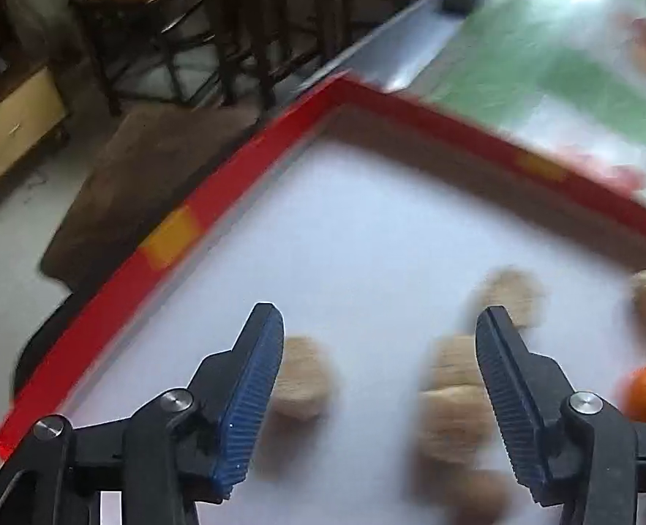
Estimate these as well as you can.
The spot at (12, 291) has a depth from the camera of 109.0 cm.
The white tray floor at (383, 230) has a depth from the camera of 21.2 cm.
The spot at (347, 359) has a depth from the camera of 17.9 cm.
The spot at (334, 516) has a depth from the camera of 14.5 cm.
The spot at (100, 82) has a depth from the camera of 139.5 cm.
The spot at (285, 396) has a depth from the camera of 14.4 cm.
